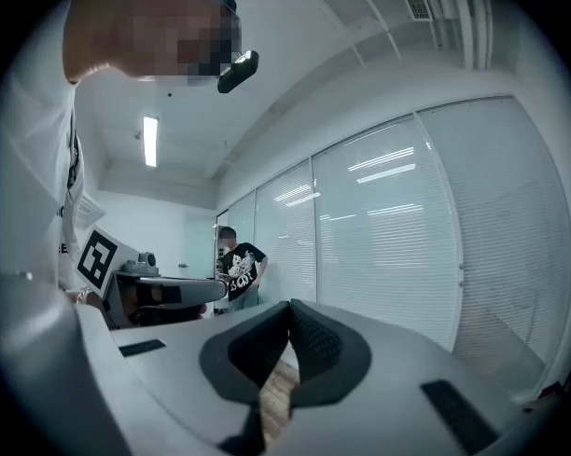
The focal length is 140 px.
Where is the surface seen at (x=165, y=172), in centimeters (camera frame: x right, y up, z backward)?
(-294.7, 139.3, -277.1)

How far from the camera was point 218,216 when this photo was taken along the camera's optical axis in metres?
3.52

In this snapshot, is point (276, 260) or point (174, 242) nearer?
point (276, 260)

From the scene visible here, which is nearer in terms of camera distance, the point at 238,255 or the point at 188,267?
the point at 238,255

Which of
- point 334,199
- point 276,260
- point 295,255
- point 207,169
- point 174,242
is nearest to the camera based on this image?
point 334,199

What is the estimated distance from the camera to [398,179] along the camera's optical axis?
0.85 meters

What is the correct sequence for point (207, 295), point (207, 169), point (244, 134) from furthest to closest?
1. point (207, 169)
2. point (244, 134)
3. point (207, 295)

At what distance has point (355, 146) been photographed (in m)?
1.12

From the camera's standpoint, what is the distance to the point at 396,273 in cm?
78.9

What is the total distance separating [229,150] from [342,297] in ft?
10.44

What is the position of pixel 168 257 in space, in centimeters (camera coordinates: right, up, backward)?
(-262.8, -65.0, -262.1)

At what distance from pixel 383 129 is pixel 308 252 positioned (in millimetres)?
1335

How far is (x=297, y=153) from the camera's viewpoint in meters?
1.64

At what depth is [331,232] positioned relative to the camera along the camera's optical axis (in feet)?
3.96

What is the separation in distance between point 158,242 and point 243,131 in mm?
2901

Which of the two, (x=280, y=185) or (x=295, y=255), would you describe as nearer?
(x=295, y=255)

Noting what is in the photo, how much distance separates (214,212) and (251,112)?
261.0 cm

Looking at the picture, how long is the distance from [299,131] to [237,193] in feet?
5.35

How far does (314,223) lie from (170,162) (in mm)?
3579

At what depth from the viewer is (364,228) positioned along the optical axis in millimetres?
1009

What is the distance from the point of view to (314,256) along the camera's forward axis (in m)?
1.28

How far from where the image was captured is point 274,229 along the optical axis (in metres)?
1.75

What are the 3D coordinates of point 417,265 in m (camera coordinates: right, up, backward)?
(0.864, -0.239, -0.701)
